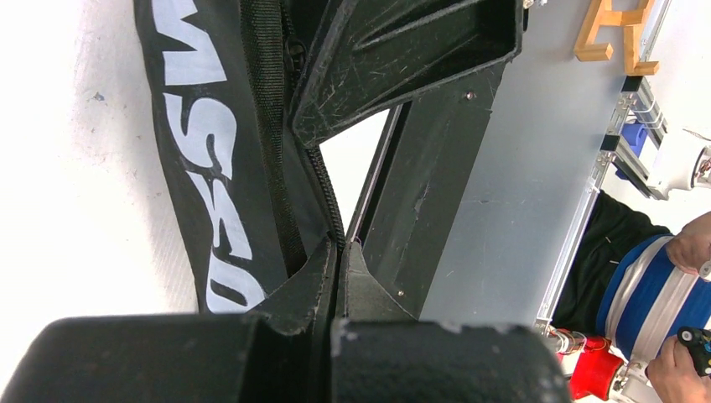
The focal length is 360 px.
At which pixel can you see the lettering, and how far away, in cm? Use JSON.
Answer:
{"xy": [199, 146], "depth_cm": 19.8}

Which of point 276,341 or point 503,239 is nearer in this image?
point 276,341

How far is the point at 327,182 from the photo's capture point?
13.8 cm

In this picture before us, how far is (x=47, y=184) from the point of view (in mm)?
212

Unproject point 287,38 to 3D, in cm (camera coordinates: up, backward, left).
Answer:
(5.8, -12.5, 2.3)

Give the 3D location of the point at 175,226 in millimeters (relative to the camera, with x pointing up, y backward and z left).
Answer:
(-15, -262, 129)

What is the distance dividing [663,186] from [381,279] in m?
0.838

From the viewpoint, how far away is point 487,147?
18.44 inches

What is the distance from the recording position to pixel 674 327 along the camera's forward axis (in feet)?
2.708

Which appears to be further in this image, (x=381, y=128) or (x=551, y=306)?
(x=551, y=306)

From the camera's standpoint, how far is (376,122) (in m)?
0.352

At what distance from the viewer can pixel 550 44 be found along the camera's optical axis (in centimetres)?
49.8

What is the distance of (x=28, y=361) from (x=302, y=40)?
120 mm

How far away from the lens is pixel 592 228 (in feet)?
3.196

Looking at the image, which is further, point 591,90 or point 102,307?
point 591,90

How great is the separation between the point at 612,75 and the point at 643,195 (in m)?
0.461

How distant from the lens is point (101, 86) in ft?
0.708

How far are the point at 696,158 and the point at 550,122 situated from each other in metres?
0.533
